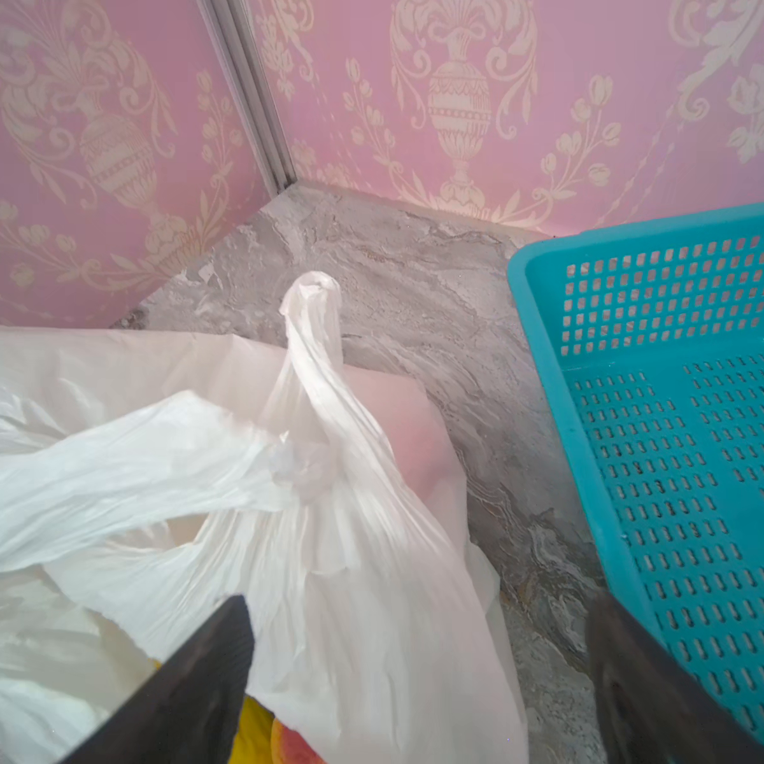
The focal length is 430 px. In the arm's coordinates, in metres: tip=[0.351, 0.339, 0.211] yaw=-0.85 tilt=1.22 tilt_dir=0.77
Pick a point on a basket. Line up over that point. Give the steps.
Basket: at (660, 228)
Going straight down, the gripper lands at: (457, 732)
Error right in the image: about 0.177 m
Error up in the image: about 0.271 m
Image right, in the arm's axes = (cos(yaw), sin(yaw)) = (cos(-0.85), sin(-0.85)) = (0.660, -0.751)
Image up, in the arm's axes = (-sin(yaw), cos(yaw)) = (0.751, 0.660)
Move = error right * image right + error up * image up = 0.177 * (0.660, -0.751) + 0.271 * (0.751, 0.660) = (0.320, 0.046) m
New position = tip + move = (0.351, 0.339) + (0.320, 0.046) = (0.671, 0.385) m
Distance to move = sqrt(0.320^2 + 0.046^2) = 0.323 m
Lined up before the move (within 0.02 m)? 0.323 >= 0.02, so no
